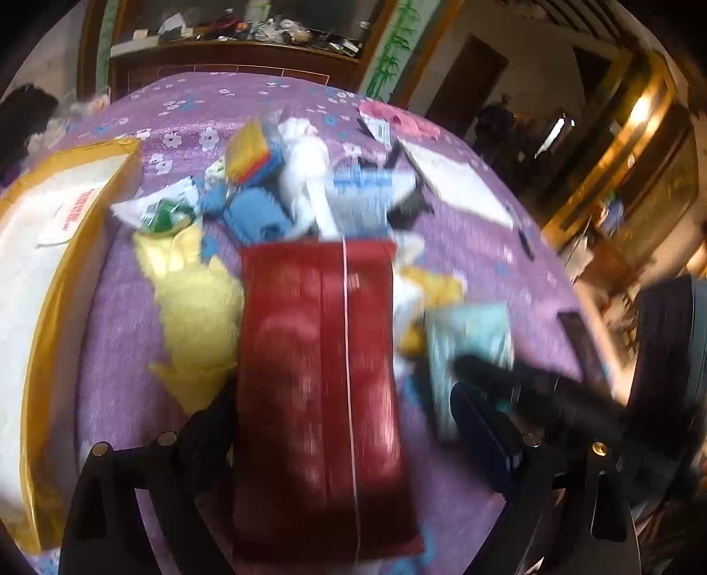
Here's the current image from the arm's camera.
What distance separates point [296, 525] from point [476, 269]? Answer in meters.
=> About 0.269 m
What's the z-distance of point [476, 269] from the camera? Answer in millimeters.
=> About 261 mm
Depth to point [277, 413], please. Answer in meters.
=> About 0.096 m
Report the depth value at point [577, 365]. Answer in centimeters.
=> About 24.6 cm
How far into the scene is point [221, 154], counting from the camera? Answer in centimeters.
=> About 23.3 cm
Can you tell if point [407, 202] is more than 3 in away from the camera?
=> Yes
